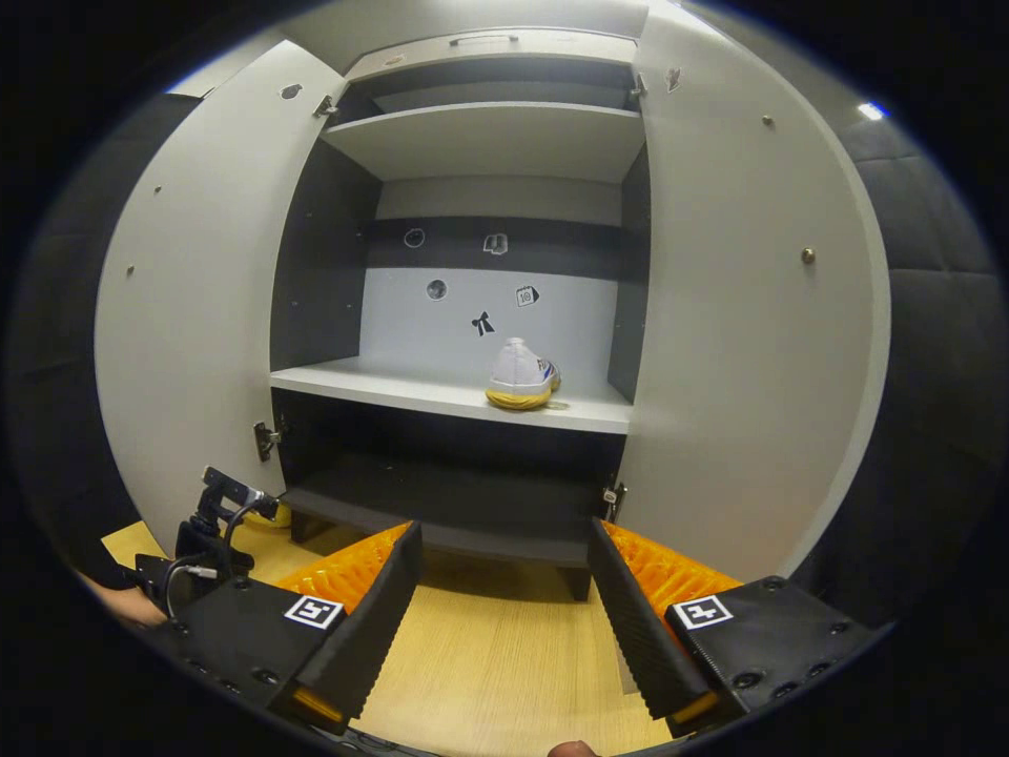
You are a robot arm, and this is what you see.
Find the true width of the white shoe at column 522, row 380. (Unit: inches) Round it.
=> About 3in.
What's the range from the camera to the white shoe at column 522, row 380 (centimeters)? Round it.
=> About 33cm.
